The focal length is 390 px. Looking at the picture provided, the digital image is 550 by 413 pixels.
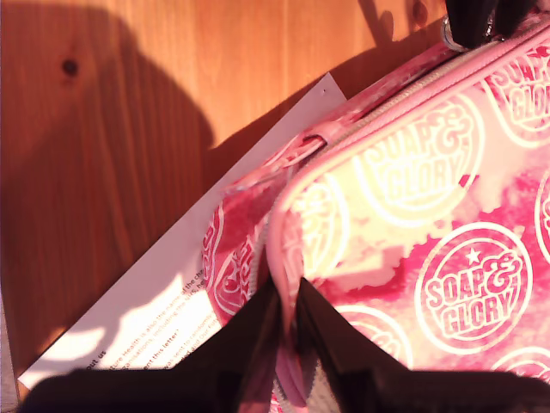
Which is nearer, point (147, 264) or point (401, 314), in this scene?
point (401, 314)

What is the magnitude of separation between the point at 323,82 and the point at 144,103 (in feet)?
0.30

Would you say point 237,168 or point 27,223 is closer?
point 27,223

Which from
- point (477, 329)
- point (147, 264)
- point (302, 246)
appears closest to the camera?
point (302, 246)

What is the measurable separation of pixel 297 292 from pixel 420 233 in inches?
2.02

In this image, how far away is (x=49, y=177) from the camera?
0.535 ft

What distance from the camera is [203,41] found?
0.587ft

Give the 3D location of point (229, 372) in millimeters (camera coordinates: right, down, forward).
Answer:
(-9, 29, 69)

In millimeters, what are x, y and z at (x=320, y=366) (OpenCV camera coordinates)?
(9, 35, 87)

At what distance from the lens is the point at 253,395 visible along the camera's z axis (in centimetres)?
8.5

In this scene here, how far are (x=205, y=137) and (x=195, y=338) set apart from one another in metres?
0.10

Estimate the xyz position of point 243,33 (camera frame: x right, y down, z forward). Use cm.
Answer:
(-1.8, -8.3, 18.6)

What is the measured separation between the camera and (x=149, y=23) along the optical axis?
168mm

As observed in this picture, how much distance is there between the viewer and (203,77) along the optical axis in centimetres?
18.2

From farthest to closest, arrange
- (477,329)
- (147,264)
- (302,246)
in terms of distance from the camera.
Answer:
(147,264) > (477,329) > (302,246)

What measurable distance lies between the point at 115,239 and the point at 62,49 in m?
0.08

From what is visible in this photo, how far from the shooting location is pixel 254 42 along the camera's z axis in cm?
18.9

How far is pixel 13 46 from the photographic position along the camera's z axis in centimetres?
15.0

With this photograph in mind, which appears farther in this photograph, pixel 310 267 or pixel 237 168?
pixel 237 168

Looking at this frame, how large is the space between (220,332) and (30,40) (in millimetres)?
140

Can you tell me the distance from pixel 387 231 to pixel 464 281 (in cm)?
4.0

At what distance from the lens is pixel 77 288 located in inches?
6.90

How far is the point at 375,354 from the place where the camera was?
0.273 ft
